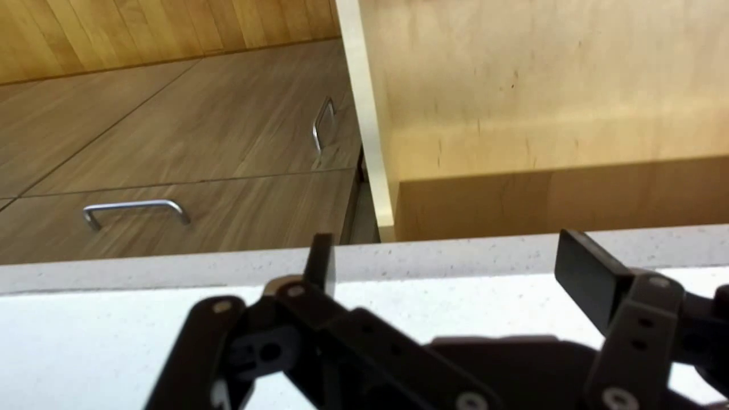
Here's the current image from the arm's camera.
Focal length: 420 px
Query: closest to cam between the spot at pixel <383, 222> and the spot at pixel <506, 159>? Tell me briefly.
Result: The nearer one is the spot at pixel <383, 222>.
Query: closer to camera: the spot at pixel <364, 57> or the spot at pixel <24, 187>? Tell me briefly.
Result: The spot at pixel <364, 57> is nearer.
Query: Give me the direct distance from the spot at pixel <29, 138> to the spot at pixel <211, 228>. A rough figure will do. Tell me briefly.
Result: 52 centimetres or so.
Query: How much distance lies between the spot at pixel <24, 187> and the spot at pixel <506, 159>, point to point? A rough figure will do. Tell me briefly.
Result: Straight line: 59 centimetres.
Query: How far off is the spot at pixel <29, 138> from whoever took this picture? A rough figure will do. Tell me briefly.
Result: Looks like 70 centimetres.
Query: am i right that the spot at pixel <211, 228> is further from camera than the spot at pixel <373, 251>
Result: Yes.
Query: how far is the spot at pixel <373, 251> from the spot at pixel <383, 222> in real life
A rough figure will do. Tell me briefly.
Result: ~3 centimetres
